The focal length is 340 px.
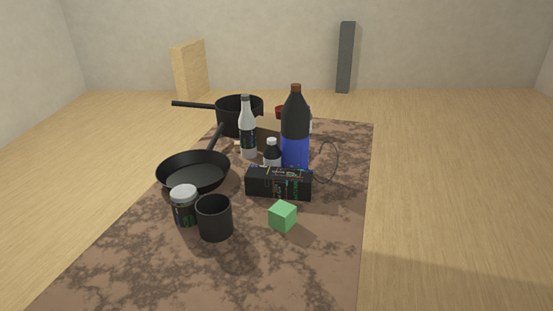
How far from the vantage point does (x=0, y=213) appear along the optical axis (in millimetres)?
2185

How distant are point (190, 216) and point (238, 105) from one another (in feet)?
2.339

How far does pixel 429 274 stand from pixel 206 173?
4.225 ft

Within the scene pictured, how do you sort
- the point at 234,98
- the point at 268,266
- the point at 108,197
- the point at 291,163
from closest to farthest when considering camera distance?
the point at 268,266 < the point at 291,163 < the point at 234,98 < the point at 108,197

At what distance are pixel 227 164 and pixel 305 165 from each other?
261 millimetres

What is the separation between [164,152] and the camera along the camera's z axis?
2832 millimetres

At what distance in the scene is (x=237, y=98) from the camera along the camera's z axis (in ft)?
4.824

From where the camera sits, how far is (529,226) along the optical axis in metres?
1.998

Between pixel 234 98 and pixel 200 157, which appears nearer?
pixel 200 157

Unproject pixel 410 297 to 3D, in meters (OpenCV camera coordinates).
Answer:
(0.635, 0.676, 1.598)

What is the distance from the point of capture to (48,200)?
2.289 meters

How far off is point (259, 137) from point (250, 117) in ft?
0.365

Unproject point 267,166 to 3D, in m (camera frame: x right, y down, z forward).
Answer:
(-0.028, 0.033, 1.040)

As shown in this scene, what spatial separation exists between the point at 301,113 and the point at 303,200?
0.846ft

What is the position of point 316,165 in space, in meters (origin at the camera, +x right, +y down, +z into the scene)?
(0.138, 0.035, 1.168)

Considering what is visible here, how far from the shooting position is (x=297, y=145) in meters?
1.012

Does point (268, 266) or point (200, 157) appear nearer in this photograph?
point (268, 266)

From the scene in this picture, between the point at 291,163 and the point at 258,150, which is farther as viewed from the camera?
the point at 258,150

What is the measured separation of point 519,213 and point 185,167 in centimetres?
208.8

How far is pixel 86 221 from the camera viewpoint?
2099 mm

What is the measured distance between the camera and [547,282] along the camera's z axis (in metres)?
1.660

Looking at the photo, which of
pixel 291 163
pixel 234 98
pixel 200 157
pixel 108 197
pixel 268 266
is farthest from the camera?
pixel 108 197

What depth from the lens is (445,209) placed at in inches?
84.47
